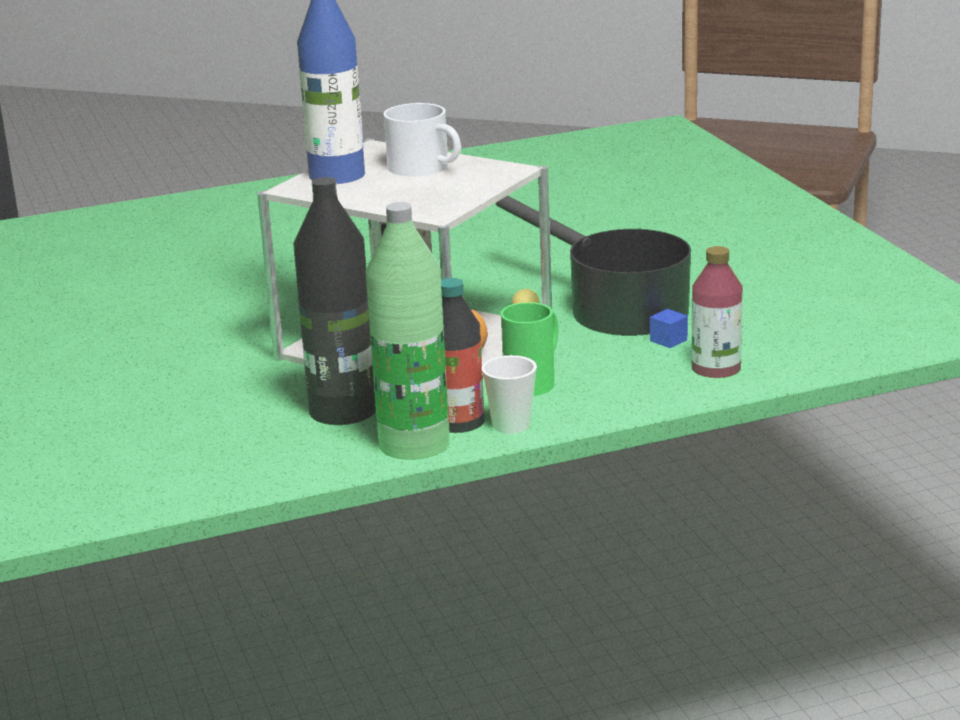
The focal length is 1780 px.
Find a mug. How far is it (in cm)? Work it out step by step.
Location: (532, 339)
Endpoints: (502, 349), (554, 349)
Size in pixels = 554 − 502 = 52 px
True size ≈ 6.7 cm
Distance = focal length × true size ÷ size in pixels = 1780 × 6.7 ÷ 52 = 229.3 cm
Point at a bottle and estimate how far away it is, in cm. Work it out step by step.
Location: (407, 341)
Endpoints: (398, 202), (414, 459)
Size in pixels = √((414 − 398)² + (459 − 202)²) = 257 px
True size ≈ 31.9 cm
Distance = focal length × true size ÷ size in pixels = 1780 × 31.9 ÷ 257 = 220.9 cm
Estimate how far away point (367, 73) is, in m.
5.60
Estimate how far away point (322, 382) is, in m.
2.24
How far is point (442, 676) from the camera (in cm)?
284.8
